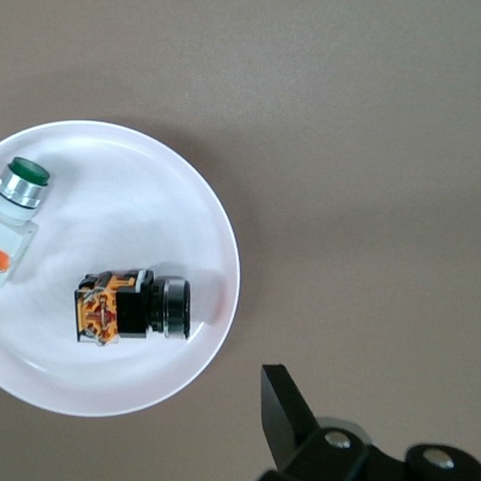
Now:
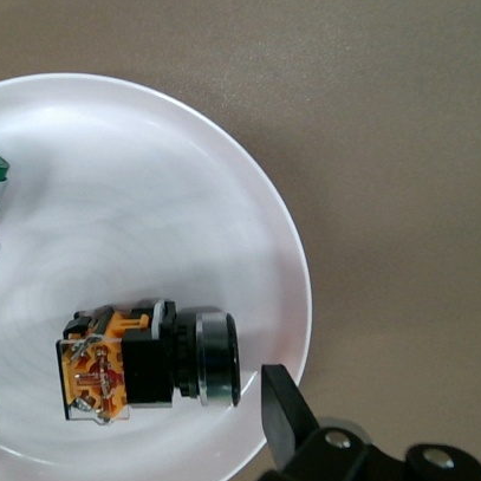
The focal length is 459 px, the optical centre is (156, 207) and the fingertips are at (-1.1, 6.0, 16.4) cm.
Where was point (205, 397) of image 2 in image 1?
[167, 332]
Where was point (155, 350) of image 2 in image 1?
[137, 299]
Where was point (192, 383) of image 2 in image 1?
[159, 322]
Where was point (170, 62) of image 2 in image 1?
[159, 113]
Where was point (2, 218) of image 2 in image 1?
[43, 208]
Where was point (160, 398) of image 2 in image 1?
[138, 331]
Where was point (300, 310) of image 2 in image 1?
[233, 281]
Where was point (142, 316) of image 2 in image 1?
[130, 278]
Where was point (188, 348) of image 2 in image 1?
[158, 300]
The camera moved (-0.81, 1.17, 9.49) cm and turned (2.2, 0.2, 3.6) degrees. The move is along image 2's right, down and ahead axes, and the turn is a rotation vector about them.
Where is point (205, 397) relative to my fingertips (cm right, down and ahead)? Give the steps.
In image 1: (167, 332)
Lens distortion: small
Without the rotation = (167, 332) rotated by (-2.2, -0.2, -3.6) degrees = (174, 350)
Disparity in y = 350 - 397 = -47 px
Pixels from centre = 350 - 207 = 143 px
Depth = (focal length · move down - pixels from centre · move ahead) / disparity = (459 · 1.17 - 143 · 9.49) / (-47) = (537.03 - 1357.07) / (-47) = -820.04 / (-47) = 17.4 cm
Right of the camera = (x - centre x) · depth / focal length = (205 - 156) · 17.4 / 459 = 1.9 cm
Down from the camera = (y - centre y) · depth / focal length = (397 - 207) · 17.4 / 459 = 7.2 cm
From the fingertips = (right, down, depth) - fingertips = (1.9, 7.2, 17.4) - (-1.1, 6.0, 16.4) = (3.0, 1.2, 1.0) cm
Between the fingers? maybe
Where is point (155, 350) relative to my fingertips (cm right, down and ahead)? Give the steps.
In image 1: (137, 299)
Lens distortion: small
Without the rotation = (137, 299) rotated by (-2.2, -0.2, -3.6) degrees = (142, 319)
Disparity in y = 319 - 350 = -31 px
Pixels from centre = 319 - 207 = 112 px
Depth = (focal length · move down - pixels from centre · move ahead) / disparity = (459 · 1.17 - 112 · 9.49) / (-31) = (537.03 - 1062.88) / (-31) = -525.85 / (-31) = 17.0 cm
Right of the camera = (x - centre x) · depth / focal length = (155 - 156) · 17.0 / 459 = 0.0 cm
Down from the camera = (y - centre y) · depth / focal length = (350 - 207) · 17.0 / 459 = 5.3 cm
From the fingertips = (right, down, depth) - fingertips = (0.0, 5.3, 17.0) - (-1.1, 6.0, 16.4) = (1.1, -0.7, 0.6) cm
Between the fingers? maybe
